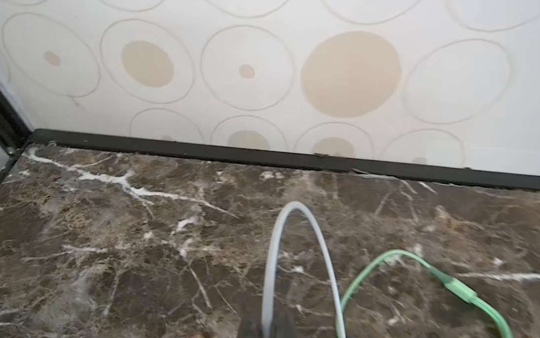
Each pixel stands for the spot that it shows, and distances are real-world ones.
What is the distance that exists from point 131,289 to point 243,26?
0.260 meters

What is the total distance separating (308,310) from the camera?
1.032 ft

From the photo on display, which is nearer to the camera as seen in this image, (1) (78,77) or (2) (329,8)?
(2) (329,8)

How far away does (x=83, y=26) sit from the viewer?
0.332 m

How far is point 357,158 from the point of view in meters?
0.438

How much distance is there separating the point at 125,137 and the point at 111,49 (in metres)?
0.127

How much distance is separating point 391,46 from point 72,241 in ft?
1.229

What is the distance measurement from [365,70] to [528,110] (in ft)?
0.620

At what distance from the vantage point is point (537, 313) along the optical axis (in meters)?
0.318

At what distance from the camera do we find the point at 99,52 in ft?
1.162

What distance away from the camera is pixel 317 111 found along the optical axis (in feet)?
1.291

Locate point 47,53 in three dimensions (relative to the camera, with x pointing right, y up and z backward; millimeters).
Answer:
(-250, 122, -361)

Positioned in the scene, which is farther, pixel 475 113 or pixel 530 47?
pixel 475 113

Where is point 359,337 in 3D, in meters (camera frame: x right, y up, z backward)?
(0.078, -0.137, -0.303)

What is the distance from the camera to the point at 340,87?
0.365 m

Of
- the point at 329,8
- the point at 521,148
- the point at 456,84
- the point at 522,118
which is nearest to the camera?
the point at 329,8

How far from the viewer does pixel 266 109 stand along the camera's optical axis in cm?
39.8
